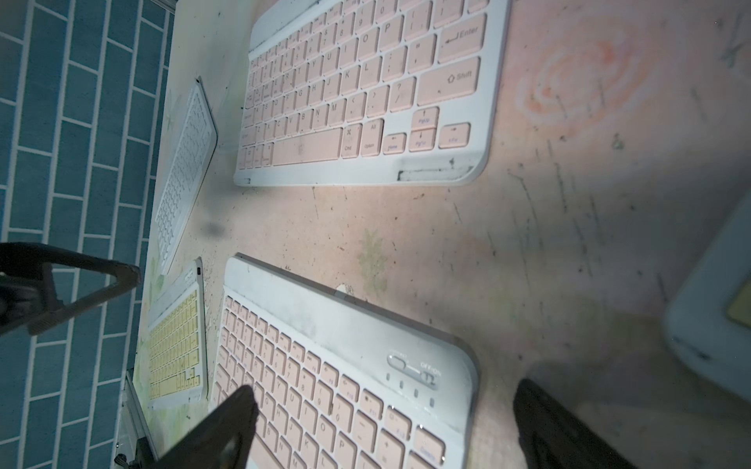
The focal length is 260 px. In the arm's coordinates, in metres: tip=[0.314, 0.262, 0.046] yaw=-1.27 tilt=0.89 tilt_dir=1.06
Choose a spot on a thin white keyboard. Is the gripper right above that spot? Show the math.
Thin white keyboard: at (196, 144)
Spot straight below the gripper: (424, 371)
Gap right in the image ≈ -0.345 m
Gap up in the image ≈ 0.208 m
Image right, in the arm's axes = (cos(yaw), sin(yaw)) = (cos(-1.27), sin(-1.27)) = (0.296, -0.955)
Image up, in the arm's axes = (-sin(yaw), cos(yaw)) = (0.955, 0.296)
Move = gap right × image right + gap up × image up = -0.345 × (0.296, -0.955) + 0.208 × (0.955, 0.296) = (0.097, 0.391) m
New position = tip + move = (0.314, 0.262) + (0.097, 0.391) = (0.411, 0.653) m
Distance to move = √(0.097² + 0.391²) = 0.403 m
Lined up (within 0.02 m)? 0.403 ≥ 0.02, so no
